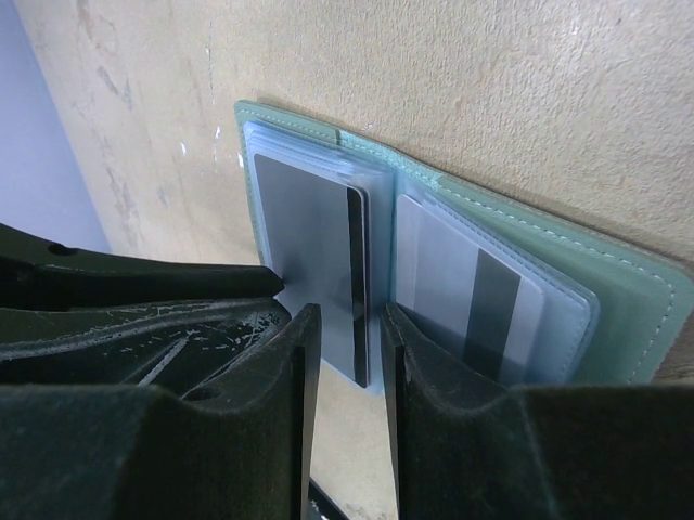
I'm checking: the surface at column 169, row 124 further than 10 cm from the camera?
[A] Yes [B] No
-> A
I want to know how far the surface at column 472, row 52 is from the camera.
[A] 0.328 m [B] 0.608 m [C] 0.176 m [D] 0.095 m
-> D
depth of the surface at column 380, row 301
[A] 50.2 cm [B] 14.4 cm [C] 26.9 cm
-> B
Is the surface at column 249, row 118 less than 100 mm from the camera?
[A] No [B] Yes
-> A
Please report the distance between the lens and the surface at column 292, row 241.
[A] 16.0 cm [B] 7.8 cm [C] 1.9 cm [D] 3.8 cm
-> A
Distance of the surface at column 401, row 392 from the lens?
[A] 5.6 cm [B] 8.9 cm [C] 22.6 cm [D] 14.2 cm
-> B
